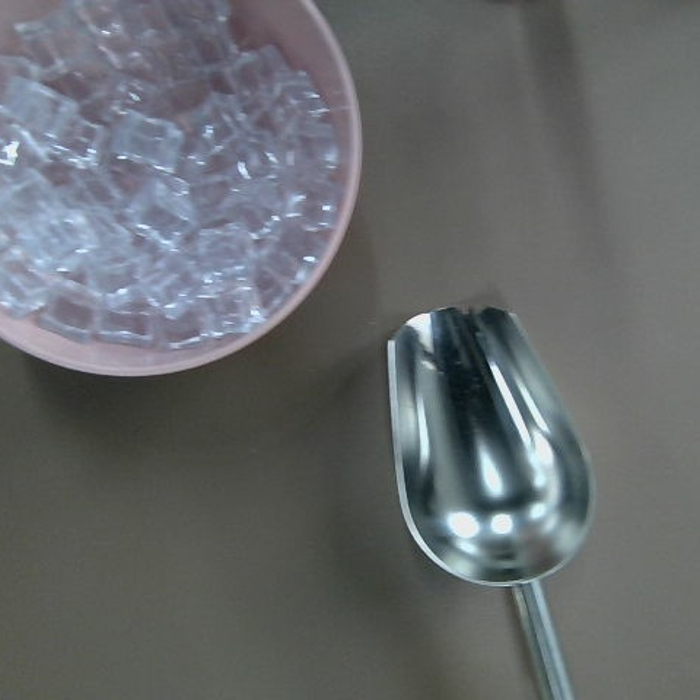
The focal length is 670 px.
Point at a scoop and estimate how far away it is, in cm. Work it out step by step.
Location: (492, 463)
Opposite edges: (405, 516), (591, 493)
Span in the image = √((591 - 405)² + (516 - 493)²) = 187 px
True span ≈ 10.1 cm
Depth = focal length × true span / span in the image = 670 × 10.1 / 187 = 36.2 cm
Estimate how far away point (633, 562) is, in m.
0.389
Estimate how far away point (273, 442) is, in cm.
38.5
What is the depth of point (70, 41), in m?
0.355
